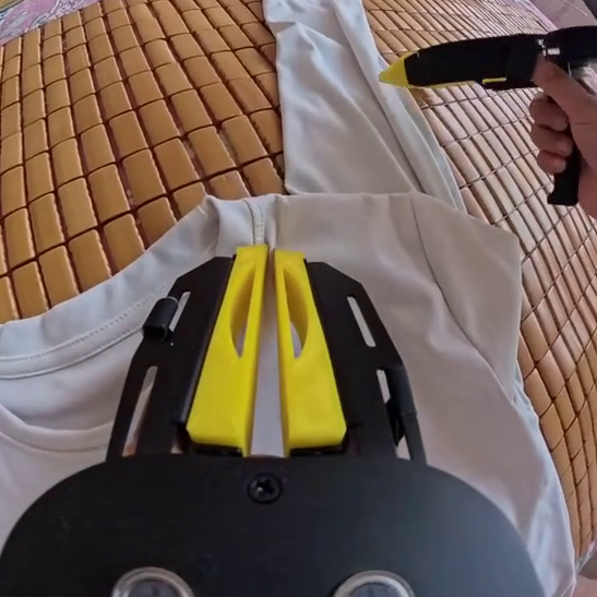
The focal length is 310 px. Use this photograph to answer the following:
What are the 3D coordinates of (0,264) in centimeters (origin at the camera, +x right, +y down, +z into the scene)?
(-20.5, -1.4, 14.9)

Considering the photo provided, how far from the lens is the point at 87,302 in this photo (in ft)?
0.52

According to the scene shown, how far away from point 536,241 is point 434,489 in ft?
1.04

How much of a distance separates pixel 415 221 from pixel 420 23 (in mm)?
355

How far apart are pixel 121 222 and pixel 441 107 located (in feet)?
1.06

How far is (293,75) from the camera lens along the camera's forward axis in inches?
8.81

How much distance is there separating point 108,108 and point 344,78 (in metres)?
0.21

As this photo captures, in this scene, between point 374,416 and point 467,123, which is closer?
point 374,416

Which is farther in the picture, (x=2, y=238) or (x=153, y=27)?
(x=153, y=27)

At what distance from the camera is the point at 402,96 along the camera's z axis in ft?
0.82

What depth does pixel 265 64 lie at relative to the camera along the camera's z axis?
22.3cm

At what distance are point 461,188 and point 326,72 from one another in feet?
0.54

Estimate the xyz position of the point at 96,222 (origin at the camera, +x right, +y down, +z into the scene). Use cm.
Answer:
(-13.3, -4.6, 17.0)

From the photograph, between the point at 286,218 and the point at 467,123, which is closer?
the point at 286,218

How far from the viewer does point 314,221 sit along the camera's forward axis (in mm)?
198

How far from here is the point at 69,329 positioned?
0.15 metres

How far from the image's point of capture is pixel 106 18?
0.642ft

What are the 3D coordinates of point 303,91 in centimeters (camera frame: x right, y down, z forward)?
(0.7, -17.6, 22.4)

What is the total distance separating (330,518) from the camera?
0.157 ft

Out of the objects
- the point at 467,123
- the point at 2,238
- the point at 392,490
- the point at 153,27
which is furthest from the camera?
the point at 467,123

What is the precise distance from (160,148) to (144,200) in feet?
0.14

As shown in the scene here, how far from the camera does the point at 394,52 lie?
0.889 feet

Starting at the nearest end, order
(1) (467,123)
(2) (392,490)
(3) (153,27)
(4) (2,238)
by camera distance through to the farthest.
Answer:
(2) (392,490), (4) (2,238), (3) (153,27), (1) (467,123)
